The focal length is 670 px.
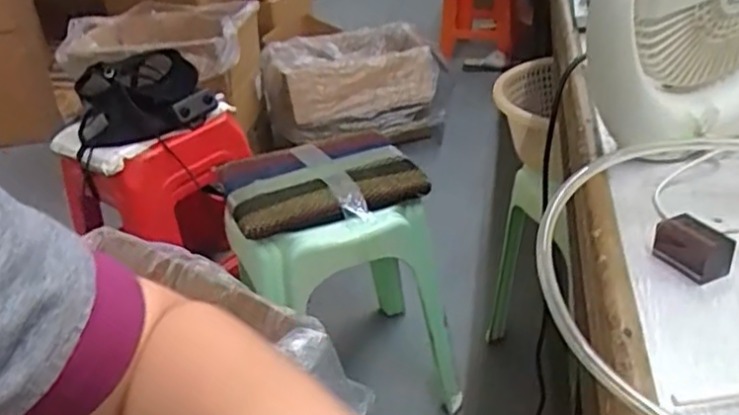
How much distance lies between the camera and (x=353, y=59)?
212.9cm

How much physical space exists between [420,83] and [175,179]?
901mm

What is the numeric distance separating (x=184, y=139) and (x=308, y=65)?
839mm

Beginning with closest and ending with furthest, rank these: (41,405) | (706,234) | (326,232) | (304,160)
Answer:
(41,405) → (706,234) → (326,232) → (304,160)

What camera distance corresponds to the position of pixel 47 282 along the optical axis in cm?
22.9

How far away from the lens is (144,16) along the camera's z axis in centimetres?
219.2

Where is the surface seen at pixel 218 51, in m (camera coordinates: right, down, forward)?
(-0.408, -0.422, 1.824)

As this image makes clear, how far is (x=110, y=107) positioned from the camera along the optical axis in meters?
1.337

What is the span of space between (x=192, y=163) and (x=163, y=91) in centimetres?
19.0

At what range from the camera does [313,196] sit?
1044mm

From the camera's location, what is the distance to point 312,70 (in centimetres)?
209.4

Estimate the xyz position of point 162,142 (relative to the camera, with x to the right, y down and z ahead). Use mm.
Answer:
(-395, -123, 1283)

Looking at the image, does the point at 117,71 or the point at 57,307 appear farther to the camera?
the point at 117,71

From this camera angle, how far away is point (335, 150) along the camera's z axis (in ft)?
3.838

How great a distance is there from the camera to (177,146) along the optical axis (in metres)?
1.308

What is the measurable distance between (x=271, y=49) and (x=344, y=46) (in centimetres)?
26.2

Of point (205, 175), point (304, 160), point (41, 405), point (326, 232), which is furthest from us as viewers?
point (205, 175)

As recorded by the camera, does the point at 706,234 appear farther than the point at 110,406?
Yes

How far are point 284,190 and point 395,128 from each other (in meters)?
1.162

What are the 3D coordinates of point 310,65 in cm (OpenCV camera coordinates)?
(-18.1, -43.7, 207.5)

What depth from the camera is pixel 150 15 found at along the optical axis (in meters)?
2.182

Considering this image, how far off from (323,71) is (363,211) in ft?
3.782

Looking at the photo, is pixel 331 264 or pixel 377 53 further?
pixel 377 53
